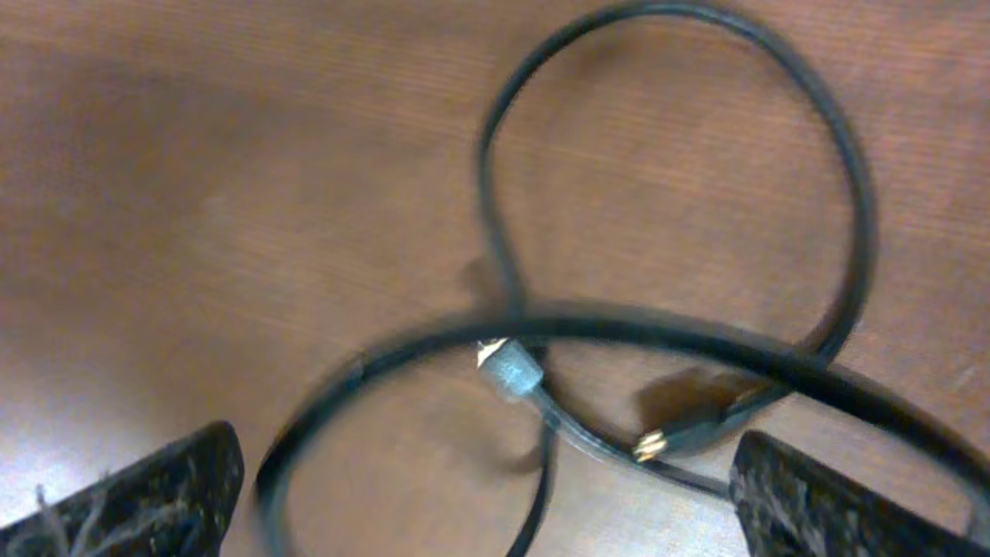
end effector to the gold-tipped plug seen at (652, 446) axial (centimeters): 7
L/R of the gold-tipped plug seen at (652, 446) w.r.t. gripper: right
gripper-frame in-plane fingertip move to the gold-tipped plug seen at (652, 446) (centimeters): 6 right, 6 down
